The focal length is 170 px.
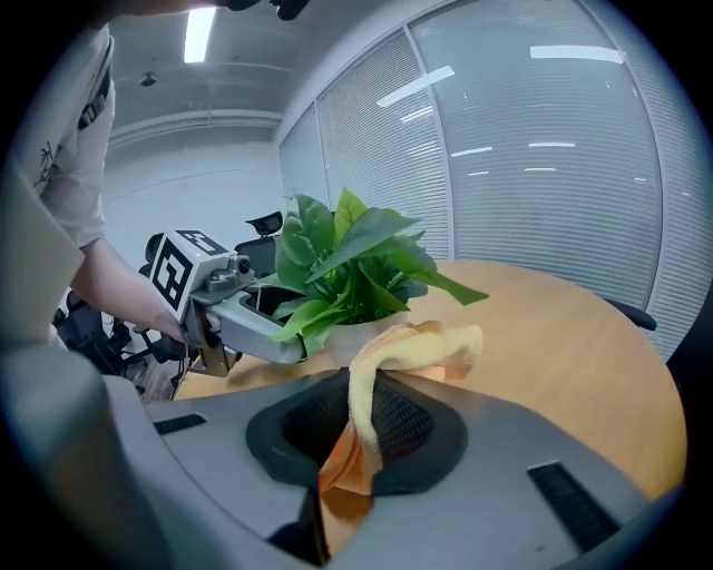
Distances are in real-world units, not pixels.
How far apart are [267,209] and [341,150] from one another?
4.868ft

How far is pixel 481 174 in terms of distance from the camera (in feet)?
2.015

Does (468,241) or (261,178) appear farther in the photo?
(261,178)

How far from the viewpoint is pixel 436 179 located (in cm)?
78.5

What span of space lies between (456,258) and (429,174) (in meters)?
0.495

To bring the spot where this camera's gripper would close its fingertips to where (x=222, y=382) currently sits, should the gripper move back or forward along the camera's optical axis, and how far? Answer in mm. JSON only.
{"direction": "forward", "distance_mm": 90}

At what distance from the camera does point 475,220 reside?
0.716 metres

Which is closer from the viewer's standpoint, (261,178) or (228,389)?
(228,389)

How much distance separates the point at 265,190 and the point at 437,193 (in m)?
2.329

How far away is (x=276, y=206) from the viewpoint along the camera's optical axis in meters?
2.159

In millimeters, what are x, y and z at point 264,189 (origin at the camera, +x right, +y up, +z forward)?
(-1372, 1372, 2036)

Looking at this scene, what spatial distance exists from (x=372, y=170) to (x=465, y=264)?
906 millimetres

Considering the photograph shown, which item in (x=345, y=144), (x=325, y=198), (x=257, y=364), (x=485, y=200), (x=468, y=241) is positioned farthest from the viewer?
(x=325, y=198)

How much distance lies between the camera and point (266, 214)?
6.939 feet

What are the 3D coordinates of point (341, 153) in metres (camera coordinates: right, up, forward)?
(-0.159, 1.107, 1.192)

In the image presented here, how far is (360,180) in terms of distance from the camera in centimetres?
116.1

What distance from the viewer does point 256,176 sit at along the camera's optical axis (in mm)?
1949

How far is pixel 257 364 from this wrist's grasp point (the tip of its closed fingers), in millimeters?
224

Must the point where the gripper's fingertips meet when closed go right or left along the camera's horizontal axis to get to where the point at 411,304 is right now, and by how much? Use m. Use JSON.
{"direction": "right", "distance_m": 0.119}

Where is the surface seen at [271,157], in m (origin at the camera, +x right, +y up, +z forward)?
(-1.337, 1.921, 1.996)

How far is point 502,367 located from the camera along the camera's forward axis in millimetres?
155

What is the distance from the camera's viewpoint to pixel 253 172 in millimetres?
1915

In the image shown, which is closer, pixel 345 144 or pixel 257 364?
pixel 257 364

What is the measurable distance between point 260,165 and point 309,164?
1094 mm

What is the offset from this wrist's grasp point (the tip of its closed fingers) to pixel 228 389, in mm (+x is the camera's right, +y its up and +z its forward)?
(-184, -97, 78)

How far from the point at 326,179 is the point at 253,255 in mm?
956

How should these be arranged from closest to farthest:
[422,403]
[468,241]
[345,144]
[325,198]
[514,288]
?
1. [422,403]
2. [514,288]
3. [468,241]
4. [345,144]
5. [325,198]
